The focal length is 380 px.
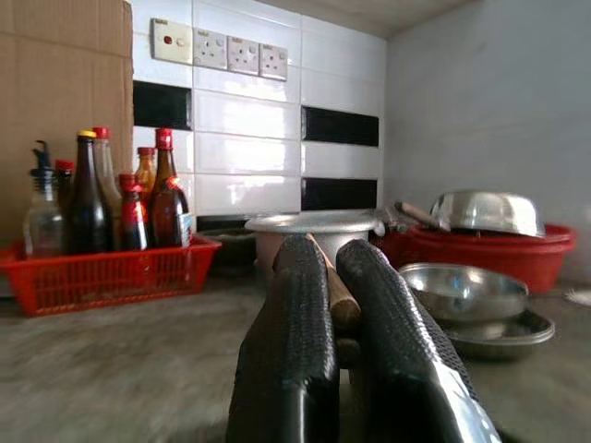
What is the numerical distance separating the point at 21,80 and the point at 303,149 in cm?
60.9

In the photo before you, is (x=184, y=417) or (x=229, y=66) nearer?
(x=184, y=417)

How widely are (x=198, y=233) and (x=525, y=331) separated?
650 mm

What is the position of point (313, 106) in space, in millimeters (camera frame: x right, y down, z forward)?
(40, -296, 1006)

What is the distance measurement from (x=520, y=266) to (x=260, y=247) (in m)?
0.427

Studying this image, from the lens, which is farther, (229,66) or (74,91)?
(229,66)

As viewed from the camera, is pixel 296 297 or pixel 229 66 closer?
pixel 296 297

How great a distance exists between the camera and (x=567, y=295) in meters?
0.651

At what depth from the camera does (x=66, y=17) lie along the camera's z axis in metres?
0.695

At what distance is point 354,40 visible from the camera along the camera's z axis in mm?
1063

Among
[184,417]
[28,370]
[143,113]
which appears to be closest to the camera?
[184,417]

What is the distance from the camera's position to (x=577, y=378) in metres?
0.370

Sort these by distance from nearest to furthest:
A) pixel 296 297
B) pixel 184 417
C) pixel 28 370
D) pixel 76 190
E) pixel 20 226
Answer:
pixel 296 297 → pixel 184 417 → pixel 28 370 → pixel 76 190 → pixel 20 226

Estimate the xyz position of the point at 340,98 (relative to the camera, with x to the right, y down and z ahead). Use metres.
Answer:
(0.116, -0.332, 1.049)

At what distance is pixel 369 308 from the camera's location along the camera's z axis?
6.9 centimetres

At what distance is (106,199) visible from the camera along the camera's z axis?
2.021 ft

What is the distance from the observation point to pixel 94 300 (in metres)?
0.556

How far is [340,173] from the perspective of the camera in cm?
106.5

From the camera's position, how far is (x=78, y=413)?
0.303m

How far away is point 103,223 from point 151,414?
1.231 feet

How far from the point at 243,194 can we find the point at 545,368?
69.3 centimetres

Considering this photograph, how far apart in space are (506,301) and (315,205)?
25.49 inches

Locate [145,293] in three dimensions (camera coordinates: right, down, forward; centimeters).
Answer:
(-24.5, 12.3, 59.8)
